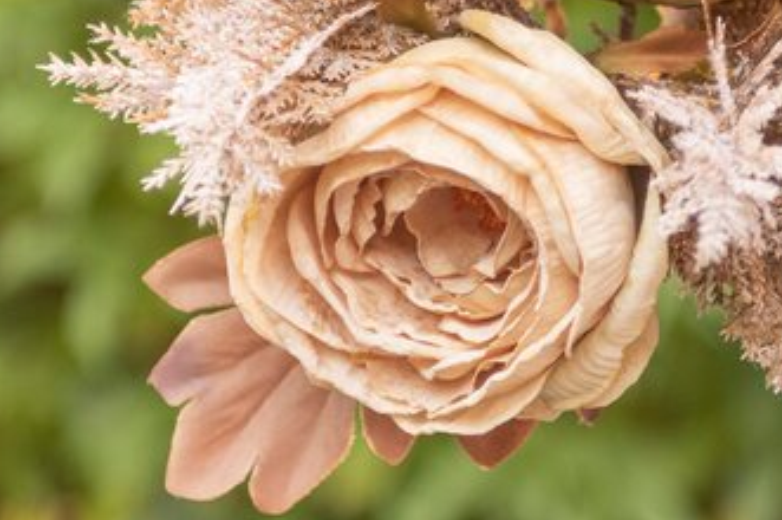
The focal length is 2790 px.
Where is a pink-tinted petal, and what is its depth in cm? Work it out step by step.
Pixel: (246, 417)
Opposite edges: (171, 346), (320, 481)
Apparent size = √((320 − 171)² + (481 − 346)²) = 201 px
Physical size ≈ 4.4 cm
Depth = focal length × physical size ÷ apparent size = 2790 × 4.4 ÷ 201 = 61.1 cm
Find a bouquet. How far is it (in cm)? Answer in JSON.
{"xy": [705, 91], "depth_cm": 58.9}
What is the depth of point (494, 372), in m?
0.582
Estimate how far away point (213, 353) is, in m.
0.614
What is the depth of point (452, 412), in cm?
57.9
